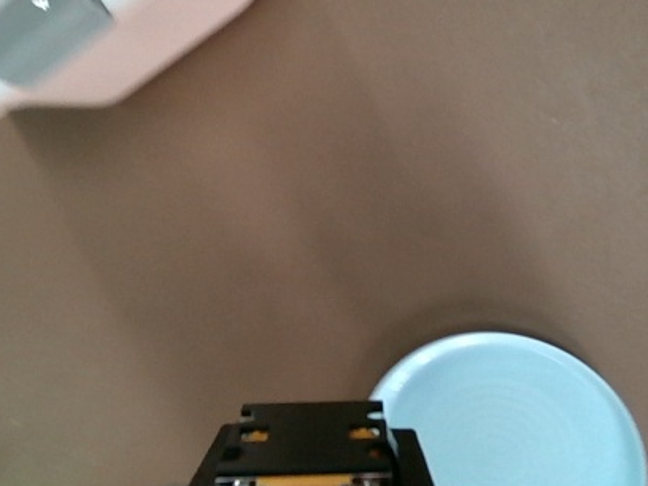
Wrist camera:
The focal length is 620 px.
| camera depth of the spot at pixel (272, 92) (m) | 0.424 |
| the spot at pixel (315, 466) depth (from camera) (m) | 0.119 |
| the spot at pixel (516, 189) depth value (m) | 0.381 |
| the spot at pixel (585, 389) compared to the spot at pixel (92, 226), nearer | spot at pixel (585, 389) |
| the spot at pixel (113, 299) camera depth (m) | 0.487 |
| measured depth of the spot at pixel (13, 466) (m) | 0.541 |
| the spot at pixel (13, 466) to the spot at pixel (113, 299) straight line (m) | 0.187 |
